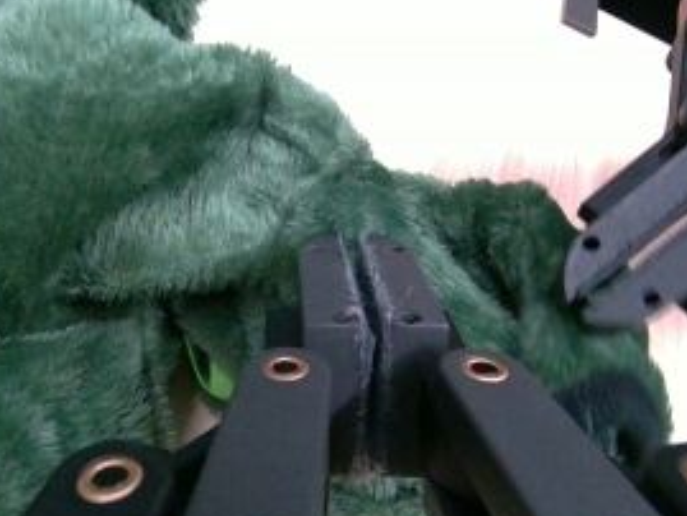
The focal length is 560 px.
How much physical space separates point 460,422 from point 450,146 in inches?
7.65

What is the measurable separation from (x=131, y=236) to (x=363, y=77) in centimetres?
16.7

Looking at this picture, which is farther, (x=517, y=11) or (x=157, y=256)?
(x=517, y=11)

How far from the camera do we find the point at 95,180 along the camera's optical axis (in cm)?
10.3

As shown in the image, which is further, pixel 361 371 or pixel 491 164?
pixel 491 164

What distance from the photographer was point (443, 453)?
2.92 inches

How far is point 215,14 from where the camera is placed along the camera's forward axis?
0.784ft

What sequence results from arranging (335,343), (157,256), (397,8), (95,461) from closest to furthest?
(95,461) < (335,343) < (157,256) < (397,8)

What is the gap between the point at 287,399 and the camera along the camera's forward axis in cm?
6.2

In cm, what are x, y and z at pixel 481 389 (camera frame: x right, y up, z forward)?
(1.6, -1.5, 6.6)

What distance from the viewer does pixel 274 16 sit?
0.826ft

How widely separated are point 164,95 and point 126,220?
2.6 centimetres

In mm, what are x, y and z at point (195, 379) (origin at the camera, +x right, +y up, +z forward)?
(-40, -33, 147)

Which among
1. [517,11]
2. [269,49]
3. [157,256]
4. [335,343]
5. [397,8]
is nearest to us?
[335,343]

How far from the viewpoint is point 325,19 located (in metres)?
0.263

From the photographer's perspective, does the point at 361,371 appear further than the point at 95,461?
Yes

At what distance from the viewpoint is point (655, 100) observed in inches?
12.61

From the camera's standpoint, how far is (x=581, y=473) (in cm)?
5.4

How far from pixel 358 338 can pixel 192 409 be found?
0.086 metres

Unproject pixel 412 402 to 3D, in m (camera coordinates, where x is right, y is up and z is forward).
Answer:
(0.010, -0.020, 0.080)

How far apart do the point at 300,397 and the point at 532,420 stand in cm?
2.5

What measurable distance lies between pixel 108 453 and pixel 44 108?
6.8 cm

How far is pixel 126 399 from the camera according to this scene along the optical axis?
11.4cm
